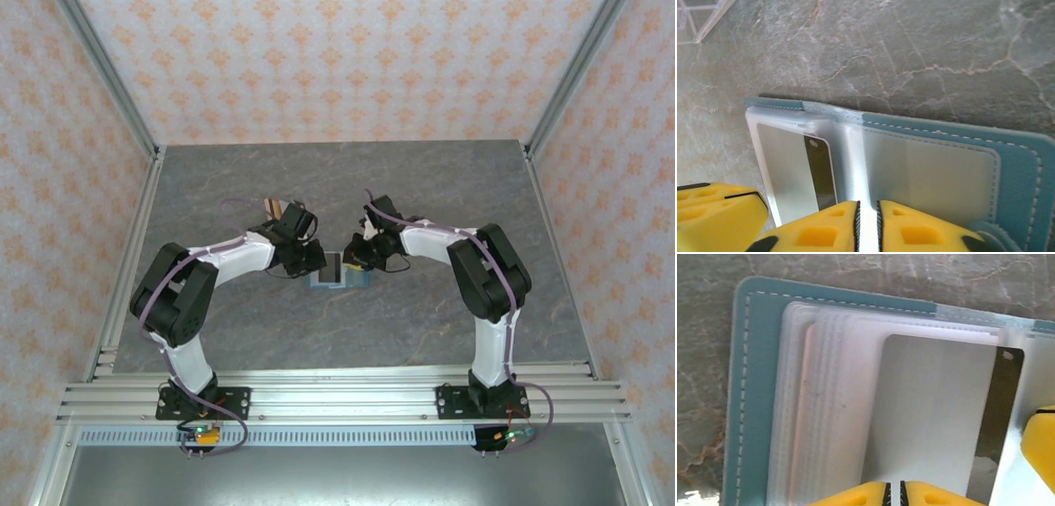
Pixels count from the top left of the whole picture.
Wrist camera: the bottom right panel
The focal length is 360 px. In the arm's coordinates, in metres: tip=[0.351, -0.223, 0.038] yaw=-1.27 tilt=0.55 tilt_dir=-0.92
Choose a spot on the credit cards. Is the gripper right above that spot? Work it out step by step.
Credit cards: at (927, 411)
Spot straight below the gripper: (862, 462)
Offset right in the image: about 0.024 m
Offset up in the image: about 0.011 m
Image right, in the arm's axes = (cos(yaw), sin(yaw)) = (cos(-1.27), sin(-1.27)) = (0.296, -0.955)
Image up, in the arm's axes = (-sin(yaw), cos(yaw)) = (0.955, 0.296)
Move = offset right * image right + offset up * image up = 0.024 * (0.296, -0.955) + 0.011 * (0.955, 0.296) = (0.018, -0.020) m
New position = tip + move = (0.351, -0.223) + (0.018, -0.020) = (0.369, -0.243) m
Distance to move = sqrt(0.018^2 + (-0.020)^2) = 0.027 m
Lined up (within 0.02 m)? 0.027 >= 0.02, so no
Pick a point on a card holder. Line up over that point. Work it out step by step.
Card holder: at (752, 421)
Spot straight below the gripper: (862, 462)
Offset right in the image: about -0.030 m
Offset up in the image: about 0.020 m
Image right, in the arm's axes = (cos(yaw), sin(yaw)) = (cos(-1.27), sin(-1.27)) = (0.296, -0.955)
Image up, in the arm's axes = (-sin(yaw), cos(yaw)) = (0.955, 0.296)
Move = offset right * image right + offset up * image up = -0.030 * (0.296, -0.955) + 0.020 * (0.955, 0.296) = (0.010, 0.035) m
New position = tip + move = (0.351, -0.223) + (0.010, 0.035) = (0.361, -0.188) m
Distance to move = sqrt(0.010^2 + 0.035^2) = 0.036 m
Already lined up (within 0.02 m)? 0.036 >= 0.02, so no
